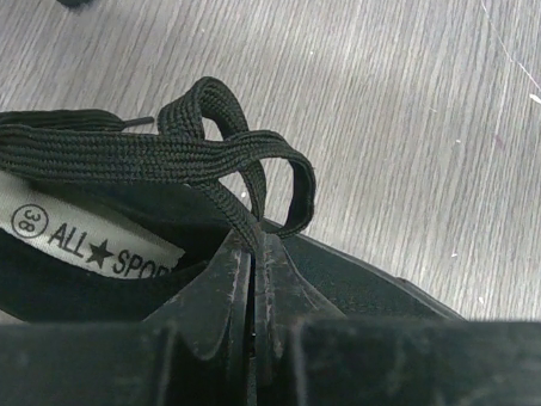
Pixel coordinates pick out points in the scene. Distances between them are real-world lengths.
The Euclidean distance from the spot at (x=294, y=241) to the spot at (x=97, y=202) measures 0.08 m.
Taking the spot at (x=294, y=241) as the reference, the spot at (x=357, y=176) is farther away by 0.04 m.
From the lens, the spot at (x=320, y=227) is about 0.23 m away.
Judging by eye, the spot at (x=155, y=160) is 0.12 m from the camera.
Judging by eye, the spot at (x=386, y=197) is 0.24 m from the camera.
